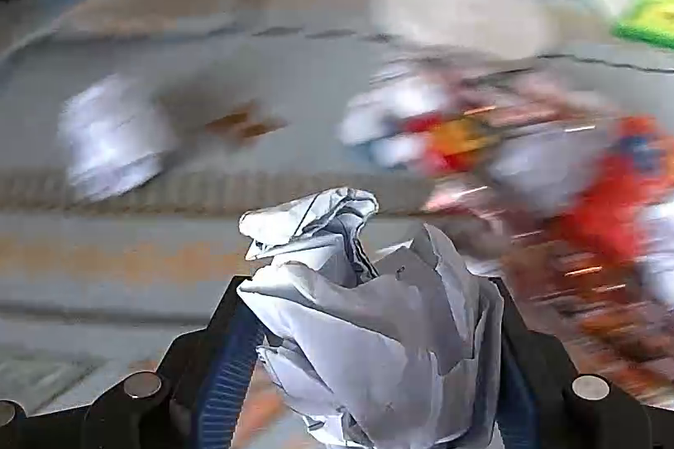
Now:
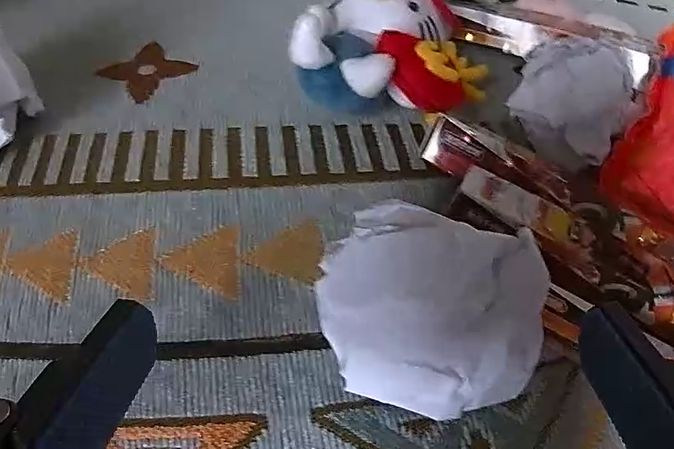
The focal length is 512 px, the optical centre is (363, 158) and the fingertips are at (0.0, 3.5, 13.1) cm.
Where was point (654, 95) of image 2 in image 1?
[609, 166]
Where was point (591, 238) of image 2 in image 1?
[550, 264]
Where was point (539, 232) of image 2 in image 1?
[511, 260]
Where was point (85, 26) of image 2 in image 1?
[187, 82]
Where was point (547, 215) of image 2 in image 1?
[521, 248]
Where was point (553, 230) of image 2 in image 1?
[524, 257]
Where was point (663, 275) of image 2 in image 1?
[591, 296]
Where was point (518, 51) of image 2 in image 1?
[516, 125]
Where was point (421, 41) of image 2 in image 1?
[445, 123]
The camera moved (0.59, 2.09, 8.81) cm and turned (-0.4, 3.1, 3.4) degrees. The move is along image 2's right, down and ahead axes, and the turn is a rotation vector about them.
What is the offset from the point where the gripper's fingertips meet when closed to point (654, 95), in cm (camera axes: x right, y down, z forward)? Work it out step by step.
Match in image 1: (609, 166)
Lens distortion: too large to triangulate
Depth: about 18.5 cm
Right of the camera: about 12.0 cm
Down from the camera: about -2.6 cm
From the fingertips = (right, down, depth) - fingertips = (12.0, -2.6, 18.5) - (0.0, 3.5, 13.1) = (12.0, -6.1, 5.4) cm
Between the fingers? no
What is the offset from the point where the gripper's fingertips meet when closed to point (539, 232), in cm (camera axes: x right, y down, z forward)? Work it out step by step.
Match in image 1: (511, 260)
Lens distortion: small
Corrected for the turn = (511, 260) rotated by (0.4, -3.1, -3.4) degrees = (487, 247)
Shift in x = 487 - 539 = -52 px
Pixels from centre = 487 - 363 = 124 px
Depth = (focal length * move right - pixels from centre * move ahead) / shift = (512 * 0.59 - 124 * 8.81) / (-52) = (302.08 - 1092.44) / (-52) = -790.36 / (-52) = 15.2 cm
Right of the camera: about 5.5 cm
Down from the camera: about 2.3 cm
From the fingertips = (right, down, depth) - fingertips = (5.5, 2.3, 15.2) - (0.0, 3.5, 13.1) = (5.5, -1.2, 2.1) cm
Between the fingers? no
